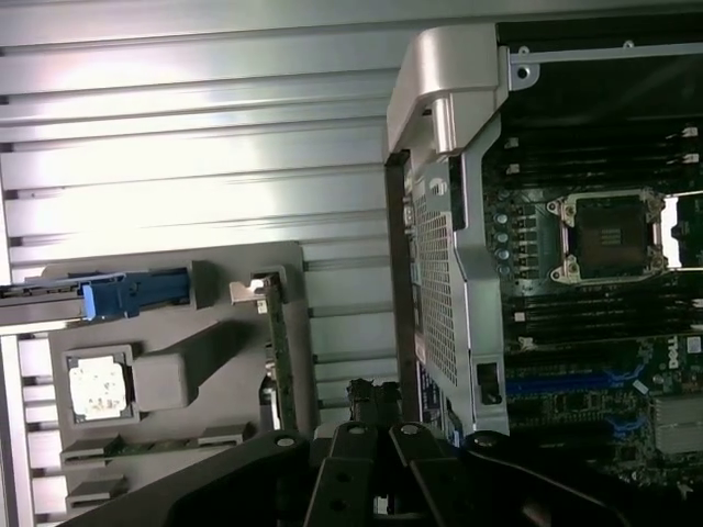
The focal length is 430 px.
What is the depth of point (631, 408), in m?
0.36
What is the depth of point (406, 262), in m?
0.35
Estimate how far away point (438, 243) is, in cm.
24.8
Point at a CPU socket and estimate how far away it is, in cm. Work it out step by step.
Location: (611, 230)
Edge pixels: (561, 239), (660, 234)
Size in pixels = √((660 − 561)² + (239 − 234)²) = 99 px
True size ≈ 8.2 cm
Depth = focal length × true size / size in pixels = 430 × 8.2 / 99 = 35.6 cm
